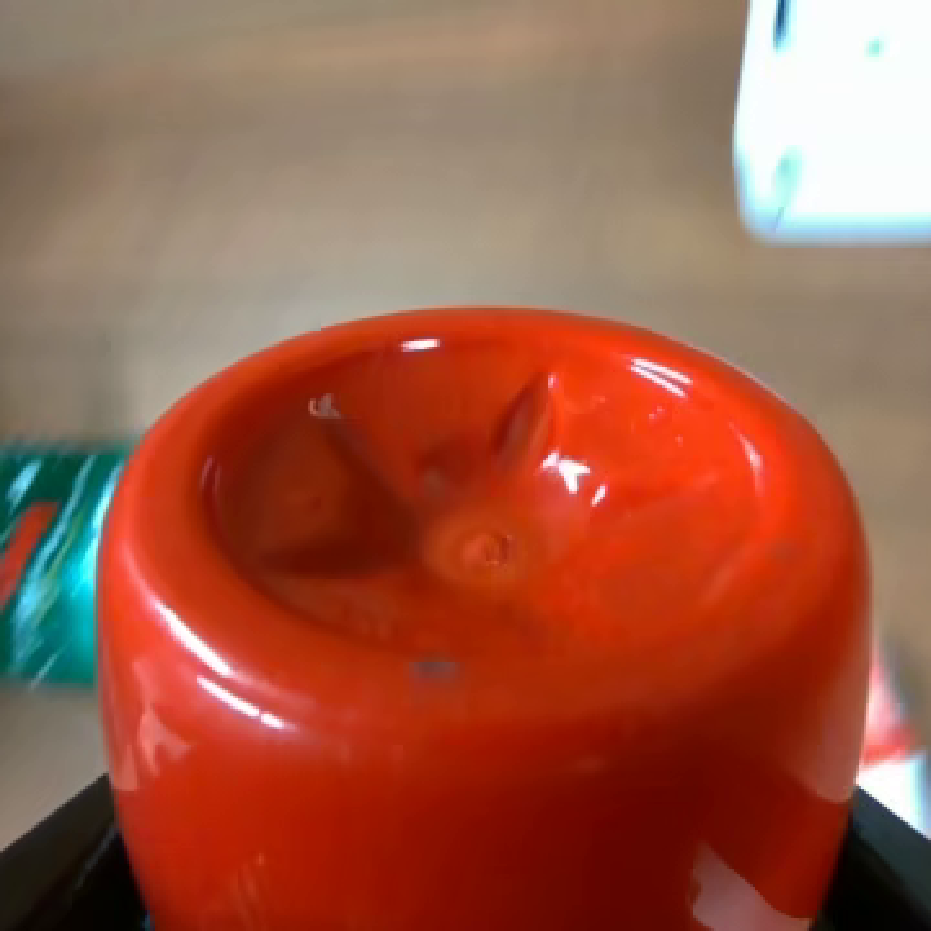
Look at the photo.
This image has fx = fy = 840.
Measured along the approach axis, the fingertips are short of the green packet by 29.3 centimeters.
The lateral shift required before the jaws line up with the green packet is 25.1 centimeters to the left.
